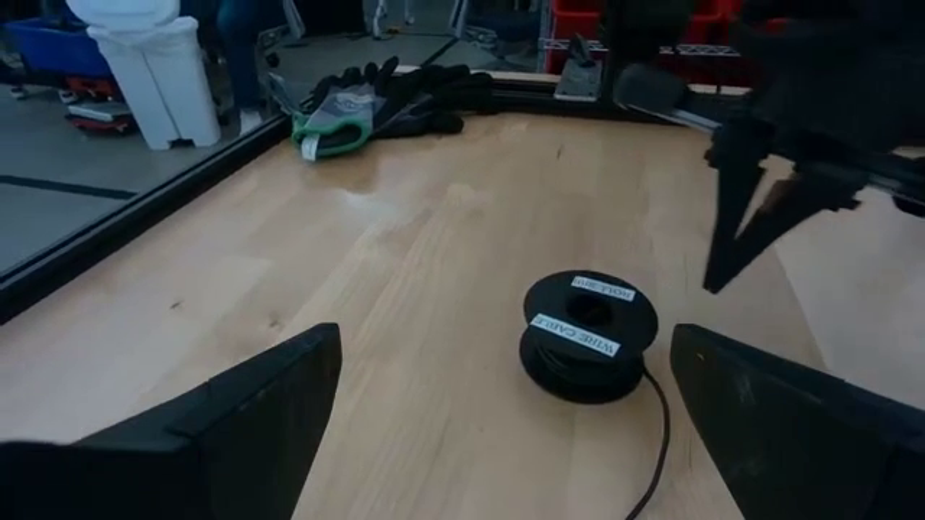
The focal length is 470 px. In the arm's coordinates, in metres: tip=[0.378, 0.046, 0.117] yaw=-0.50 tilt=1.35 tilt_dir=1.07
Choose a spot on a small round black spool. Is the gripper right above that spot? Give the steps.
Small round black spool: at (588, 377)
Spot straight below the gripper: below the image
Error right in the image ≈ 0.052 m
Error up in the image ≈ 0.082 m
Image right, in the arm's axes = (cos(yaw), sin(yaw)) = (cos(-0.50), sin(-0.50)) = (0.878, -0.479)
Image up, in the arm's axes = (-sin(yaw), cos(yaw)) = (0.479, 0.878)
Move = error right × image right + error up × image up = 0.052 × (0.878, -0.479) + 0.082 × (0.479, 0.878) = (0.085, 0.047) m
Goal = tip + move = (0.378, 0.046) + (0.085, 0.047) = (0.463, 0.093) m
Length of the move = √(0.085² + 0.047²) = 0.097 m
Lined up (within 0.02 m)? 0.097 ≥ 0.02, so no
